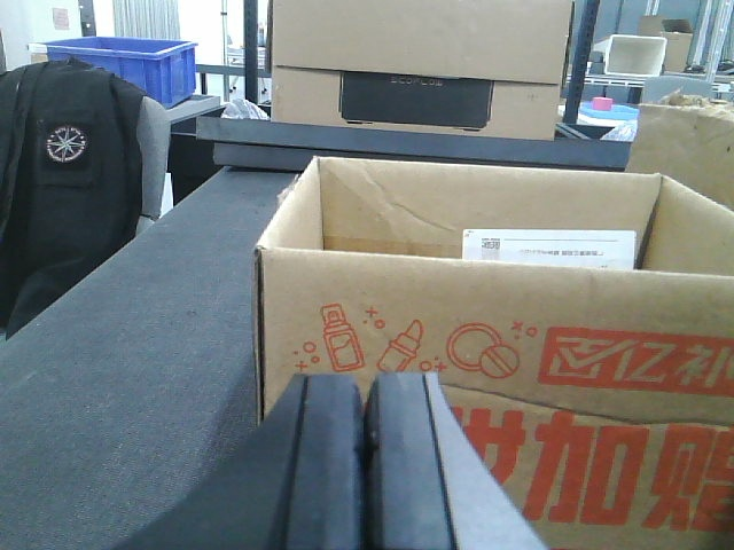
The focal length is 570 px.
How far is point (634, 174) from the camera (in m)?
0.335
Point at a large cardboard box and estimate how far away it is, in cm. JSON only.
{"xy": [419, 63], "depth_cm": 89.6}
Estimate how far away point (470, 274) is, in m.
0.198
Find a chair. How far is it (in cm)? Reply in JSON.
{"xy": [69, 180], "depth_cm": 98.2}
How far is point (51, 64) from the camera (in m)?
1.072
